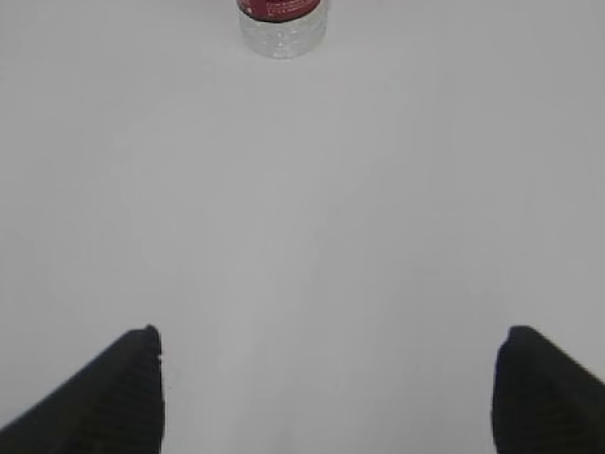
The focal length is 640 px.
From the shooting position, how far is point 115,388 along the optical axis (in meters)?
0.10

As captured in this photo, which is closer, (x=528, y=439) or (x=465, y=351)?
(x=528, y=439)

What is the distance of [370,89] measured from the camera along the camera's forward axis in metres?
0.45

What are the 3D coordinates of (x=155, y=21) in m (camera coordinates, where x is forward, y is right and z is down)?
(0.504, -0.115, -0.161)

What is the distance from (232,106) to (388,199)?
135mm

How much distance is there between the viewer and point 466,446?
0.32 meters

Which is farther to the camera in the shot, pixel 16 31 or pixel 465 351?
pixel 16 31

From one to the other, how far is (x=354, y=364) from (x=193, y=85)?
24.0cm

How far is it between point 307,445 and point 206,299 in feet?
0.33

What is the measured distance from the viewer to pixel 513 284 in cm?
36.3

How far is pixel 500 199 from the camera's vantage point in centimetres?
39.6

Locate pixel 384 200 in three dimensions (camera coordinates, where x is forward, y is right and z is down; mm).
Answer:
(401, 52, -16)

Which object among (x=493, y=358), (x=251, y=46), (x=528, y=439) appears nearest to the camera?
(x=528, y=439)

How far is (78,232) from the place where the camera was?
0.40m

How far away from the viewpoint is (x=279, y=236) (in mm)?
391

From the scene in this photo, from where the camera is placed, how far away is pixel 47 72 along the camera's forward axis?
1.573ft

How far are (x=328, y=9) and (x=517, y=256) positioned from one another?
0.829 ft

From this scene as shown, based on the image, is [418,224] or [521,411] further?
[418,224]

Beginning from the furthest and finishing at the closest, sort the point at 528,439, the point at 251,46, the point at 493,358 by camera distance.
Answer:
1. the point at 251,46
2. the point at 493,358
3. the point at 528,439

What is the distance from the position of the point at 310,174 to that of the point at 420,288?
0.11m

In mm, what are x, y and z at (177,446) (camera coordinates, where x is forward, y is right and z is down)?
(326, -62, 110)

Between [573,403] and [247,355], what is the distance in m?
0.28

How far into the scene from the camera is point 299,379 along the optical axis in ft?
1.12
